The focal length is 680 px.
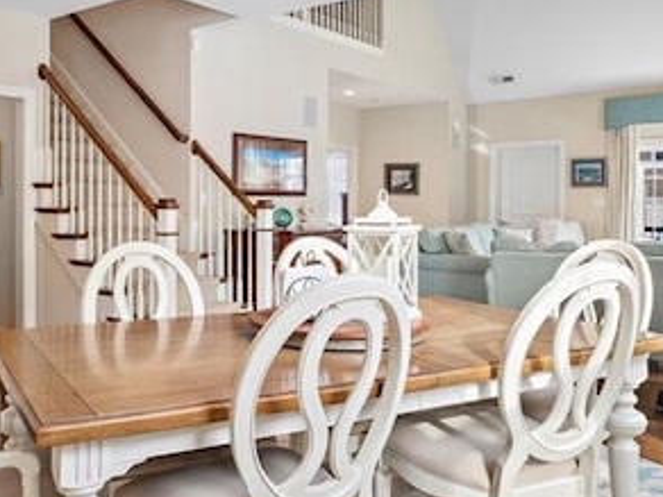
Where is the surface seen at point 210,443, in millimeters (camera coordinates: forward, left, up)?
(1488, 267, -419)

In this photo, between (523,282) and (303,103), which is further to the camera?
(303,103)

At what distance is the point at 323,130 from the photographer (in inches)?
278

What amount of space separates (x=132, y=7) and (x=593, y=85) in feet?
20.3

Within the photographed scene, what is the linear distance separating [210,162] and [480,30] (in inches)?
200

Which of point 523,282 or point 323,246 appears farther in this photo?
point 523,282

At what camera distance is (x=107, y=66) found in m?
6.08

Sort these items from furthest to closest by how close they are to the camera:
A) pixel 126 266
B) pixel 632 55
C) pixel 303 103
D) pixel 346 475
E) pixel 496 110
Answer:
1. pixel 496 110
2. pixel 632 55
3. pixel 303 103
4. pixel 126 266
5. pixel 346 475

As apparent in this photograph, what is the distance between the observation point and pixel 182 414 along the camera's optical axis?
1.38 m

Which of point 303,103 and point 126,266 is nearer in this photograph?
point 126,266

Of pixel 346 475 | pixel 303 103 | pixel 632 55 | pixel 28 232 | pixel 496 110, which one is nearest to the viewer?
pixel 346 475

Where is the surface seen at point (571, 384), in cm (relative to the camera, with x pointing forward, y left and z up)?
(184, -60, -34)

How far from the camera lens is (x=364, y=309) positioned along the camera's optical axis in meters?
1.41

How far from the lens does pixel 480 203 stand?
33.3ft

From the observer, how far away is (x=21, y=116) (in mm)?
4789

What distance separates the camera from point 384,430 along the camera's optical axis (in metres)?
1.53

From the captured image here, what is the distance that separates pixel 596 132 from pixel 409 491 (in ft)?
26.2

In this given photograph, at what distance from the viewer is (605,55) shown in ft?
27.8

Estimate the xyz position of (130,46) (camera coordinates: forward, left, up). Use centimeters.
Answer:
(596, 183, 184)

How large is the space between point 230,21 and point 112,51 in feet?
4.38

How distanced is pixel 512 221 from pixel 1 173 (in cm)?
692

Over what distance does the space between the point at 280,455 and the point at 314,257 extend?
1.29 m

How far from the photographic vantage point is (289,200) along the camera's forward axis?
22.2ft
